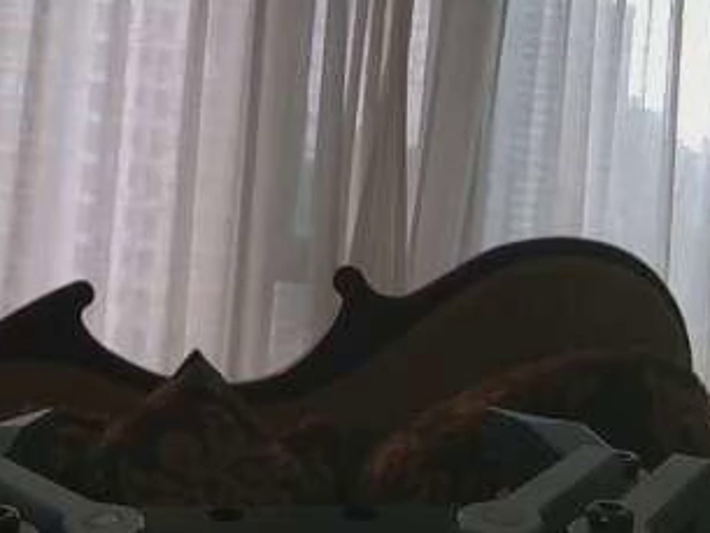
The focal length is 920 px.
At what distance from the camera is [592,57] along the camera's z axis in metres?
2.702

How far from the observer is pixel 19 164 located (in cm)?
222.2

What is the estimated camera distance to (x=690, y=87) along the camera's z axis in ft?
9.155

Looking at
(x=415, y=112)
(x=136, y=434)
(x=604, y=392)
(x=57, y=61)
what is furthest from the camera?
(x=415, y=112)

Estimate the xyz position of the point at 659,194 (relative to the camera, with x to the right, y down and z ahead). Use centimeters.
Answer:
(86.9, -21.5, 277.7)

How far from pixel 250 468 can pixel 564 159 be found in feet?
5.108

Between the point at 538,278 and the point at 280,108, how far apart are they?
85.5cm

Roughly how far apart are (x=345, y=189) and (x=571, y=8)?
852mm

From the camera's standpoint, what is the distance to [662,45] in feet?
9.057

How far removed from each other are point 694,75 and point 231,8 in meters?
1.382

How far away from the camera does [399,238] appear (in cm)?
252.1

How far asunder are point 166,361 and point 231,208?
43.7cm

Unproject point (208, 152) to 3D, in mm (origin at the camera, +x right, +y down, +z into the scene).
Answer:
(-389, -302, 2368)

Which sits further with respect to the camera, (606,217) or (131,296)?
(606,217)

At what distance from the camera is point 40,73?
222.3 cm

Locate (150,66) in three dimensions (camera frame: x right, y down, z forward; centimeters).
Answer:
(-53.4, -52.3, 230.8)

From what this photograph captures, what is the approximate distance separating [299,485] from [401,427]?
0.313 meters

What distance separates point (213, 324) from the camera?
2401 millimetres

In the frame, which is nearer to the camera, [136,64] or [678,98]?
[136,64]

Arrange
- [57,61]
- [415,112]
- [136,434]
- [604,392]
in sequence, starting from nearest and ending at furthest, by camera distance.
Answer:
[136,434], [604,392], [57,61], [415,112]

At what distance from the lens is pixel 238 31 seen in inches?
93.46

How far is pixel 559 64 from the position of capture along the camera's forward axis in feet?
8.768

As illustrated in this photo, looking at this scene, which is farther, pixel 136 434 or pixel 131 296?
pixel 131 296
